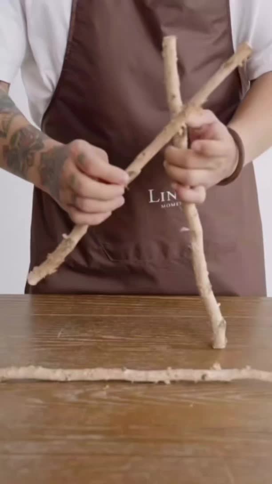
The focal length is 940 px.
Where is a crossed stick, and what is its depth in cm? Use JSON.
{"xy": [143, 159], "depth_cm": 117.8}
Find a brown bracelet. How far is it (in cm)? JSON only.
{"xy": [240, 158], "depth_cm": 125.4}
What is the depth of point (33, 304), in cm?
139.6
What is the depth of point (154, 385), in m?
1.148
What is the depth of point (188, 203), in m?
1.201
